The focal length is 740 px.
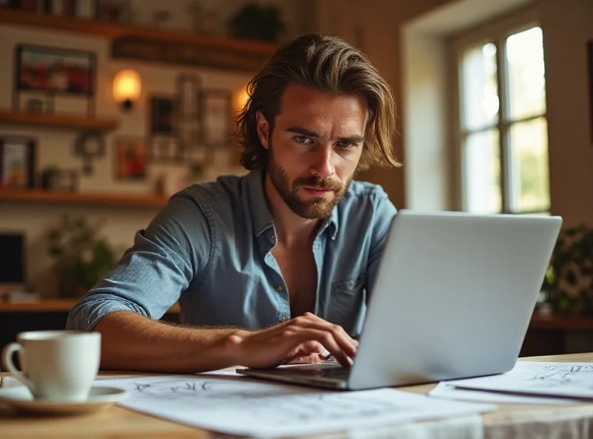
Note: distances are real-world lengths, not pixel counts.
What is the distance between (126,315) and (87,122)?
11.4 feet

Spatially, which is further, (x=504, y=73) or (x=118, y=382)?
(x=504, y=73)

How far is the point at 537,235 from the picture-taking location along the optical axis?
1009mm

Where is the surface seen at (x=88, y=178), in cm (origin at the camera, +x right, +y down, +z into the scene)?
(-130, -26, 465)

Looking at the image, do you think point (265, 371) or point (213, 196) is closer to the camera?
point (265, 371)

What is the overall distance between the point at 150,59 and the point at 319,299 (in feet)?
11.4

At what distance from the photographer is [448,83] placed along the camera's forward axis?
165 inches

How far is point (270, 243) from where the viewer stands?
169 centimetres

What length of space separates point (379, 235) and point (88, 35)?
3.41 metres

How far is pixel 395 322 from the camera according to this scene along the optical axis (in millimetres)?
905

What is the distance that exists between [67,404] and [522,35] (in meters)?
3.32

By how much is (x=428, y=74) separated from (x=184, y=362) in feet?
10.9

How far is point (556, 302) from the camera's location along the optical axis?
282cm

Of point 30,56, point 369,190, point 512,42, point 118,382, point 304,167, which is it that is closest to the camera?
point 118,382

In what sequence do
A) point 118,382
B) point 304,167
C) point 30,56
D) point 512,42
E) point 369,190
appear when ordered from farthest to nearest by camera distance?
point 30,56 → point 512,42 → point 369,190 → point 304,167 → point 118,382

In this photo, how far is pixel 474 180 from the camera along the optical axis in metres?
4.02

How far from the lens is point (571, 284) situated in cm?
266

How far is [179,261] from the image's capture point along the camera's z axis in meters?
1.54

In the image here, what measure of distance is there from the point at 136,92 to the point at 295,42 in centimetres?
303

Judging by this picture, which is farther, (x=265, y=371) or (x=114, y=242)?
(x=114, y=242)

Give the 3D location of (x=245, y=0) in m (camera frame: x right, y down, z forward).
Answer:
(-0.35, -1.53, 5.20)

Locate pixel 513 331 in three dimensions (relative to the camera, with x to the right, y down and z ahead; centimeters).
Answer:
(32, 16, 109)

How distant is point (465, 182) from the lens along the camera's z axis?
13.3 ft
